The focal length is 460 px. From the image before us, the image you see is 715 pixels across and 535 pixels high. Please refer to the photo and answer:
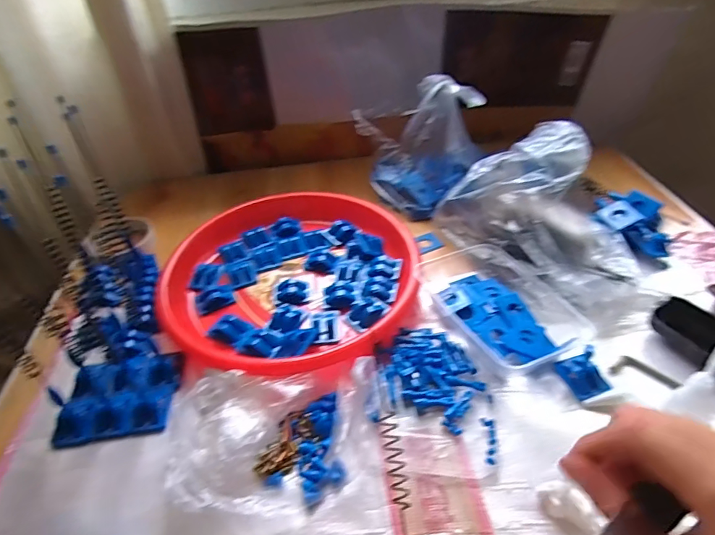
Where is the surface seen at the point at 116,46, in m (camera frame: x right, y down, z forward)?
(-0.331, -0.304, 0.628)

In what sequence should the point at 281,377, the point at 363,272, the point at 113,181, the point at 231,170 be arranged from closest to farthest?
the point at 281,377, the point at 363,272, the point at 113,181, the point at 231,170

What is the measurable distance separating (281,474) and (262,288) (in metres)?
0.233

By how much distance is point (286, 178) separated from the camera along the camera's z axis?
78.9cm

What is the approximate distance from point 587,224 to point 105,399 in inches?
22.48

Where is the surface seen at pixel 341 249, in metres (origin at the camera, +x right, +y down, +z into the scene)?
(-0.020, -0.024, 0.598)

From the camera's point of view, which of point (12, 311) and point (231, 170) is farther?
point (12, 311)

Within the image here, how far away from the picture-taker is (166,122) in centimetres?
72.5

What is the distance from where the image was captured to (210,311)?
529 mm

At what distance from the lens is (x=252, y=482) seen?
14.62 inches

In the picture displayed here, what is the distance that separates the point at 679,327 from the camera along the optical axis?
46.6cm

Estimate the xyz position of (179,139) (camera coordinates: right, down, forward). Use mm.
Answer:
(-293, -212, 754)

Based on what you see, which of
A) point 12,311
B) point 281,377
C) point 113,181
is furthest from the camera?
point 12,311

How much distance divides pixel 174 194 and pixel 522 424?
24.65 inches

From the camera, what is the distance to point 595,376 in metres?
0.425

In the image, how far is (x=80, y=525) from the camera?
0.362m

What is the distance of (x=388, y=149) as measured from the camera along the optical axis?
698 millimetres

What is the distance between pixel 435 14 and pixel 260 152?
362 mm

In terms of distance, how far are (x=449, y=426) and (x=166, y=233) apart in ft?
1.561

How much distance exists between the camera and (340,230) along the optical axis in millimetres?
615

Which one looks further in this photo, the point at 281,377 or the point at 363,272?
the point at 363,272

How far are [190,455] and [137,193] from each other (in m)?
0.529

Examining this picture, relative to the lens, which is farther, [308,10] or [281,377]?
[308,10]
